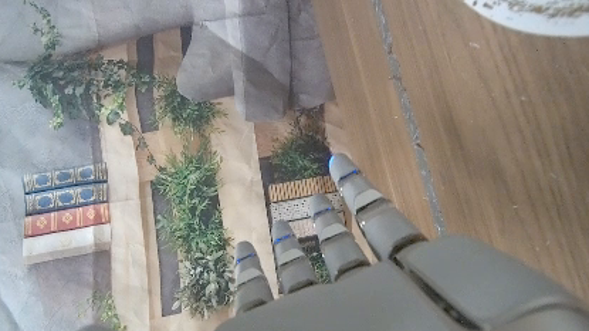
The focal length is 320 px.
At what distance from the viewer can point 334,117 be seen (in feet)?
1.77

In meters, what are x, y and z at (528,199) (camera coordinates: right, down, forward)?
(0.120, 0.017, 0.160)

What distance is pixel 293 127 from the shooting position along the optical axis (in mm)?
538

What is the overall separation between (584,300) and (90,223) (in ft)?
1.95

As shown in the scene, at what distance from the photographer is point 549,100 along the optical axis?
139 mm

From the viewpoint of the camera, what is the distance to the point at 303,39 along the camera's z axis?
592 millimetres

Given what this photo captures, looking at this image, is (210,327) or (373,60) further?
(210,327)

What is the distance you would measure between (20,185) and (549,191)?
0.69 m

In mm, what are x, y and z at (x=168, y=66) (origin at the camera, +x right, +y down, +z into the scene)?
(-219, -155, 575)

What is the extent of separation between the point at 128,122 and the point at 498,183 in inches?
21.11

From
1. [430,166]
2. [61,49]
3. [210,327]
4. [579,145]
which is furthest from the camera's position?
[61,49]

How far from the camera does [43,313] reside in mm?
472

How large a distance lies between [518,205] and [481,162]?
3.4cm

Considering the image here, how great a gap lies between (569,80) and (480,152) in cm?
6.8

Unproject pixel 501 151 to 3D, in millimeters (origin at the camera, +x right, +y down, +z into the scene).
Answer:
(113, -6, 174)

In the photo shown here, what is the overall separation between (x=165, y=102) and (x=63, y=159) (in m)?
0.19

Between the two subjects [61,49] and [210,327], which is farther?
[61,49]

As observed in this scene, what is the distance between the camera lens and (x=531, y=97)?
0.487 feet

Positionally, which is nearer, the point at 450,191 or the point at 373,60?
the point at 450,191

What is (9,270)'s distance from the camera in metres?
0.49

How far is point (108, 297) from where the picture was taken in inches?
18.73

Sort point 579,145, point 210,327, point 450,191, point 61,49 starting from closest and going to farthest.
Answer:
point 579,145 → point 450,191 → point 210,327 → point 61,49

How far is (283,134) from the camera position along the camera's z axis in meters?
0.53
